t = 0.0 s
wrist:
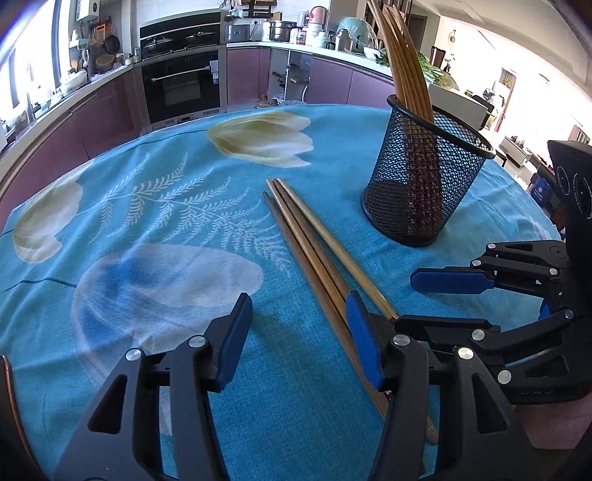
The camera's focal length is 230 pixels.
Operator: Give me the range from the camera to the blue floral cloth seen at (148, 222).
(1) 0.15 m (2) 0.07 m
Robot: 1
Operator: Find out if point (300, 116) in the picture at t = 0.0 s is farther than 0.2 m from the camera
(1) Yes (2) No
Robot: 1
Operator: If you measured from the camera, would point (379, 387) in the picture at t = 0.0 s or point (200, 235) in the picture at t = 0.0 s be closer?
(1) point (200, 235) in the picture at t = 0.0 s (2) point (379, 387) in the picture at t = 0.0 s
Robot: 2
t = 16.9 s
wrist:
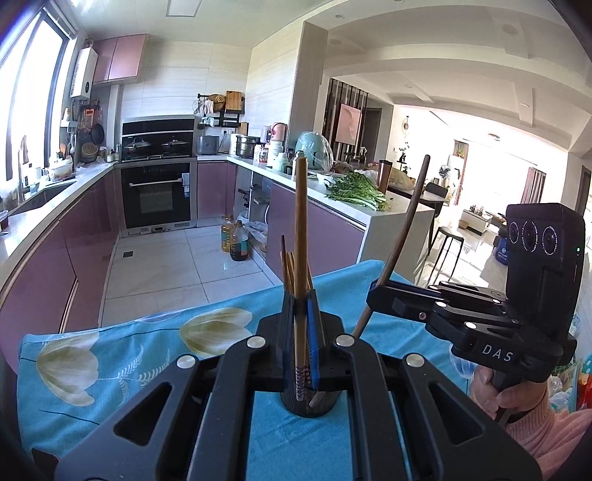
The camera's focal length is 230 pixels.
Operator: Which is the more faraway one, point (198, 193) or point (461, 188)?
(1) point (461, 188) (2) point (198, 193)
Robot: 1
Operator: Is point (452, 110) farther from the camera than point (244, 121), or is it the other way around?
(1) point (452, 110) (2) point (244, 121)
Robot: 1
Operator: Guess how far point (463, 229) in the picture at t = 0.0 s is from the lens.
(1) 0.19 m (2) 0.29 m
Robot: 1
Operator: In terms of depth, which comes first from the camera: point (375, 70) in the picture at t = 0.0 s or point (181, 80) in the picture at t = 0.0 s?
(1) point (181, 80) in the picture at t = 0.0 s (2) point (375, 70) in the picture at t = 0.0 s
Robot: 2
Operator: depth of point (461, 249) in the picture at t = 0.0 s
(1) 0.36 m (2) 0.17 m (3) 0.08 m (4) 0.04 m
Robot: 2
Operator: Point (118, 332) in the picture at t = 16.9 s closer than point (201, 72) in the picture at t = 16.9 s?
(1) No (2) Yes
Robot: 2
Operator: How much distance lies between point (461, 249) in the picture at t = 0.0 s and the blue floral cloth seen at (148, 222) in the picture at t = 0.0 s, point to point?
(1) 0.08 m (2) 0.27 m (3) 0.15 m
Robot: 2
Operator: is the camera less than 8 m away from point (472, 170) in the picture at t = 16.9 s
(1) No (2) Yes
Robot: 2
